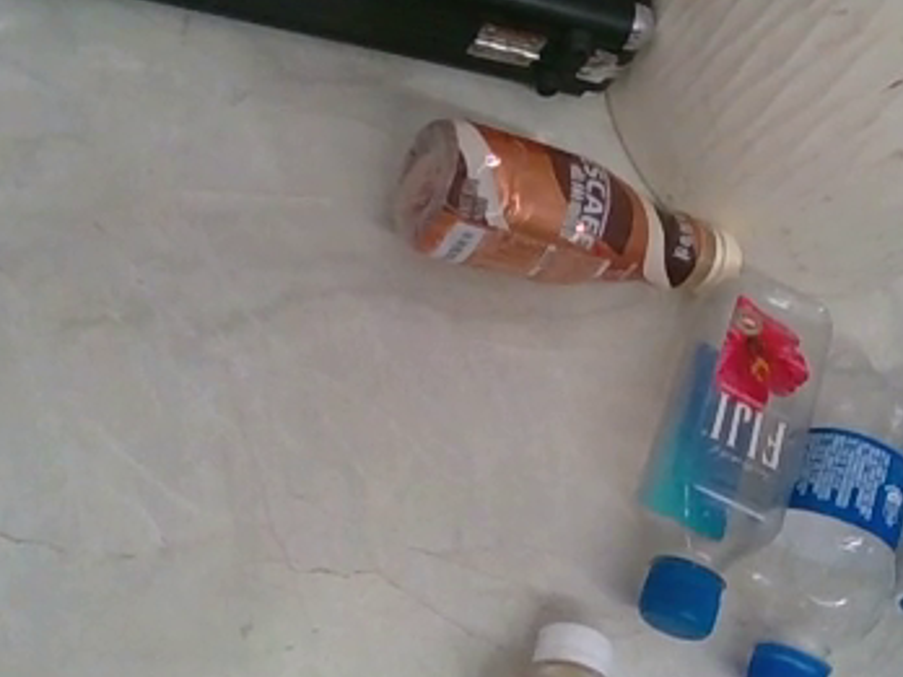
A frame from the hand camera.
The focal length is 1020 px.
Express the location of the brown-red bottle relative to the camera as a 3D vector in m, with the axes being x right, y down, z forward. (0.023, -0.038, 0.415)
